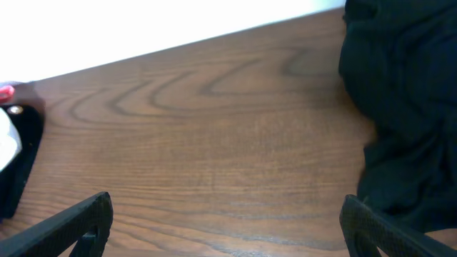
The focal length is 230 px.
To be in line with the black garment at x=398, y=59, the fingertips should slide 8.0 inches right.
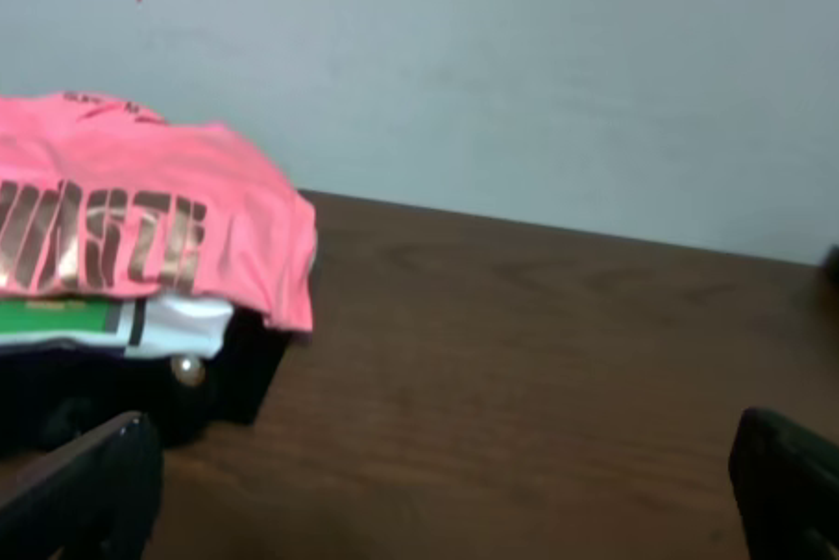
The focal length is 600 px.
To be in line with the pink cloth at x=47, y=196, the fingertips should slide 8.2 inches left.
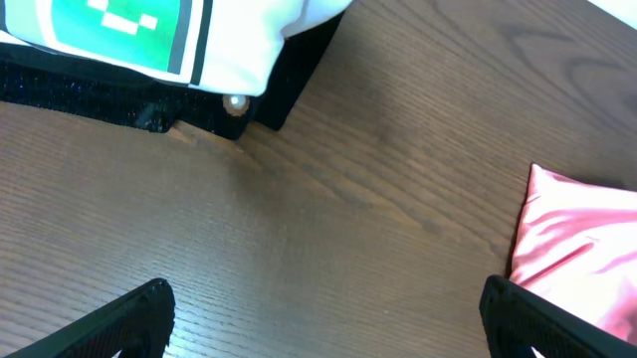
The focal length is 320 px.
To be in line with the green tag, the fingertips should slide 4.6 inches left.
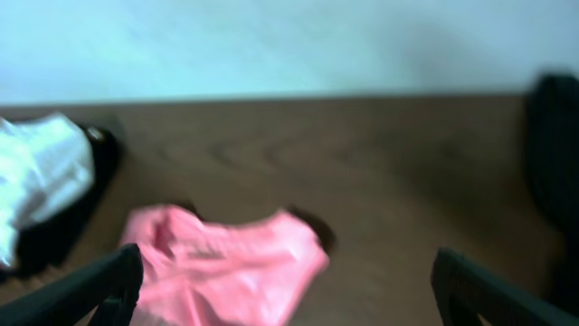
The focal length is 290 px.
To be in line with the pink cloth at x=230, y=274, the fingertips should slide 2.8 inches left.
